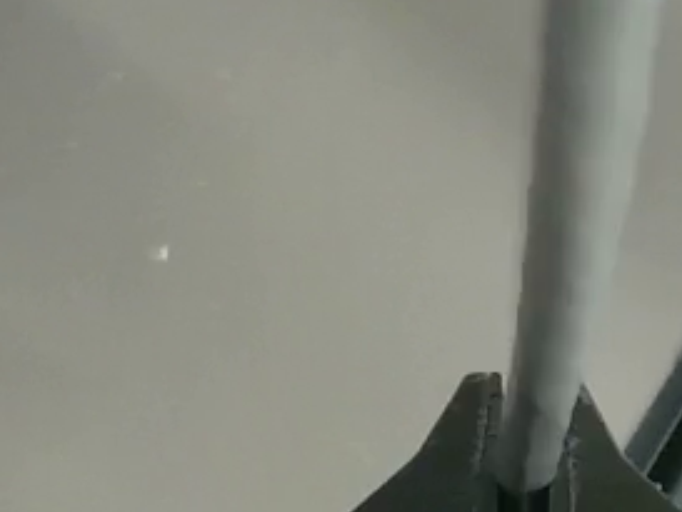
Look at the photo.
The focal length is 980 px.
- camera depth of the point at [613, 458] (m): 0.104
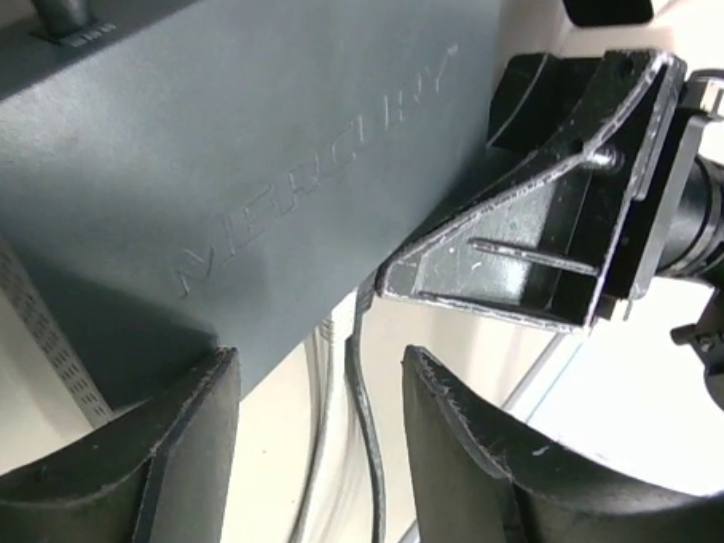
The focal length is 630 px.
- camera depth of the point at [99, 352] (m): 0.112
